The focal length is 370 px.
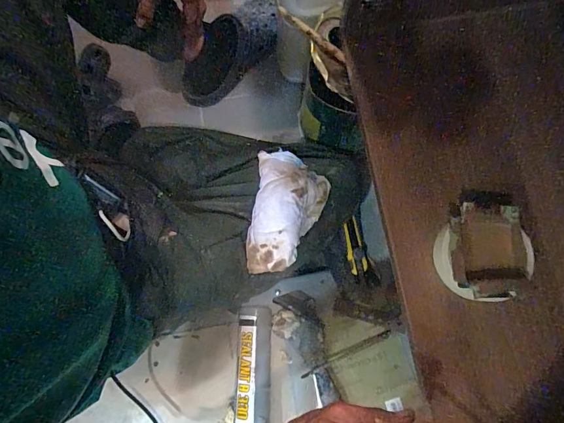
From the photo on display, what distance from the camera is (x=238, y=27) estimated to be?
2.113 feet

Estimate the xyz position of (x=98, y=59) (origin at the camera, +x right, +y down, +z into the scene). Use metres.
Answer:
(-0.321, -0.266, 0.650)

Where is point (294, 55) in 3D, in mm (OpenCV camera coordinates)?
(21, -275, 659)

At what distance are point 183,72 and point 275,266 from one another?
410mm

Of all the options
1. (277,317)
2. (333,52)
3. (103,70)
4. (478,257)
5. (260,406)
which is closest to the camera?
(478,257)

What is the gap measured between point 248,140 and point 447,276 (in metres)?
0.413

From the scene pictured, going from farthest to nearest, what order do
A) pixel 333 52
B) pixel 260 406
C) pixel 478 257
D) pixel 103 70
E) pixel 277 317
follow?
pixel 103 70 > pixel 277 317 > pixel 260 406 > pixel 333 52 > pixel 478 257

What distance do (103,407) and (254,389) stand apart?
0.258 m

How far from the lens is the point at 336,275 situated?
62.8 cm

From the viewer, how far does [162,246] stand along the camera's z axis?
1.595 feet

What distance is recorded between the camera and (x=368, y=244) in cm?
61.5

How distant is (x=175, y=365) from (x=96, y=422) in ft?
0.484

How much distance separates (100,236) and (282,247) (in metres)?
0.207

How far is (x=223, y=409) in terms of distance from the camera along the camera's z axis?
1.943 feet

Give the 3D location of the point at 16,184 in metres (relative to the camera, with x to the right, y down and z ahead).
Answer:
(-0.239, -0.024, 0.335)

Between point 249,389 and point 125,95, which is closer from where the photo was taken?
point 249,389

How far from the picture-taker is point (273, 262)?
467 millimetres

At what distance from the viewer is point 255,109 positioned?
0.694 m

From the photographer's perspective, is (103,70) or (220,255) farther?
(103,70)

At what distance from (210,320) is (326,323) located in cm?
19.2

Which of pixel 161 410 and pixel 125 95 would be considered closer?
pixel 161 410

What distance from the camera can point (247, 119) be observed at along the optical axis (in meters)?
0.699

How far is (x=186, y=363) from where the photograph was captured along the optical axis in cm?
60.9
